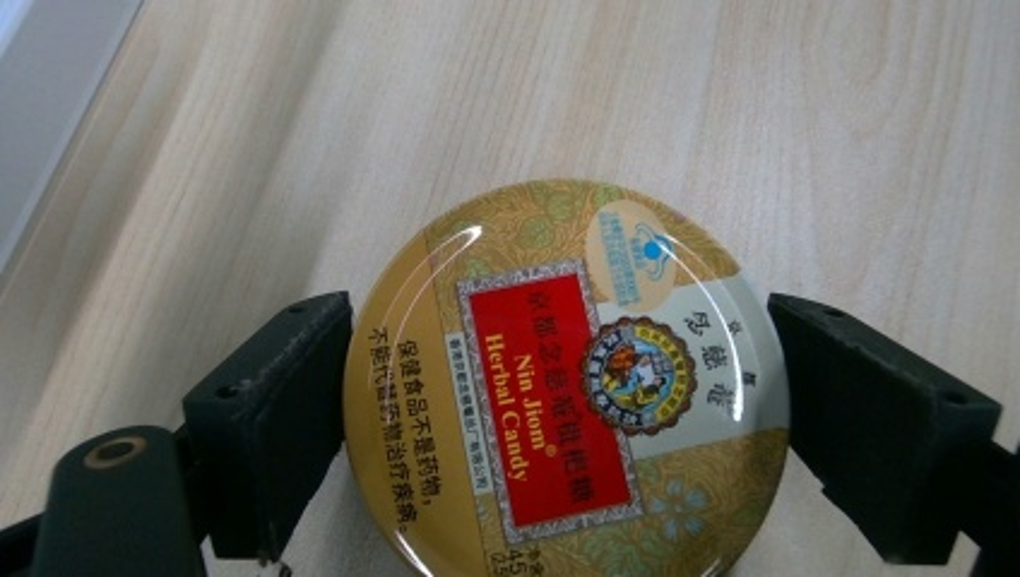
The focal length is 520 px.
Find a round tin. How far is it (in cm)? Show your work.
Location: (568, 402)
Endpoints: (345, 377), (785, 377)
Size in pixels = 785 - 345 = 440 px
True size: about 6.2 cm
Depth = focal length * true size / size in pixels = 520 * 6.2 / 440 = 7.3 cm
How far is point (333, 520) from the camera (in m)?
0.099
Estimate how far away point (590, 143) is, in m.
0.117
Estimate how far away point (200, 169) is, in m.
0.114
